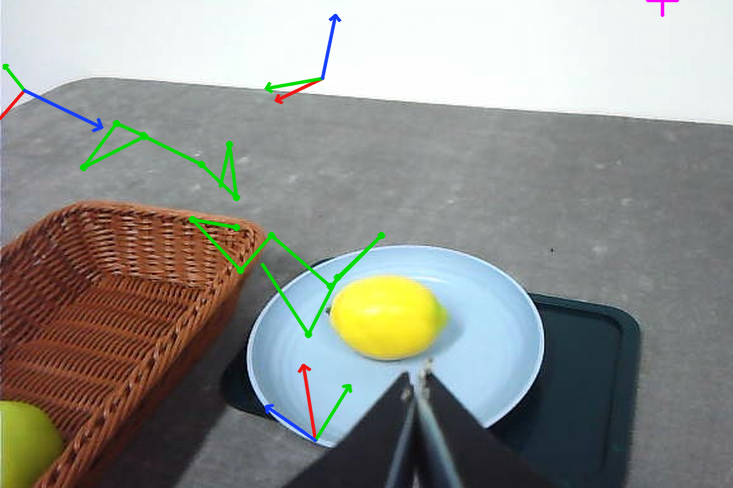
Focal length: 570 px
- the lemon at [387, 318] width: 0.07m
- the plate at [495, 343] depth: 0.40m
